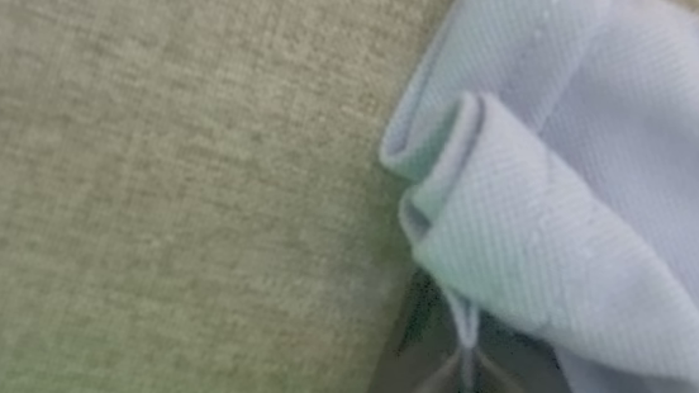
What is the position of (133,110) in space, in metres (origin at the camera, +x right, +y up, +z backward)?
(-0.028, 0.011, -0.086)

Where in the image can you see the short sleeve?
[623, 198]

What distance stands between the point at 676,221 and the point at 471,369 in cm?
4.5

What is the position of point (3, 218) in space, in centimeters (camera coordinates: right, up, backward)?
(-4.3, -0.3, -8.3)

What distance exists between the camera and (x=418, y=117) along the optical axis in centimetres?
8.9

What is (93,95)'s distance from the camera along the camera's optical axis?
85mm

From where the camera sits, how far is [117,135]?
0.09m

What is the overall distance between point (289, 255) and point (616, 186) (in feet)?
0.17

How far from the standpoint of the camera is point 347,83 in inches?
3.52

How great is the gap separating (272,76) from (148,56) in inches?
0.63

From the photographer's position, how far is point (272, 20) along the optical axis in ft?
0.29

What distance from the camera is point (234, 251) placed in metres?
0.09

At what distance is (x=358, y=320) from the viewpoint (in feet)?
0.29

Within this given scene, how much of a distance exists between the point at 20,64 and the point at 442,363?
6.5 centimetres

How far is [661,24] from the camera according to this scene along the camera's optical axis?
0.09 meters
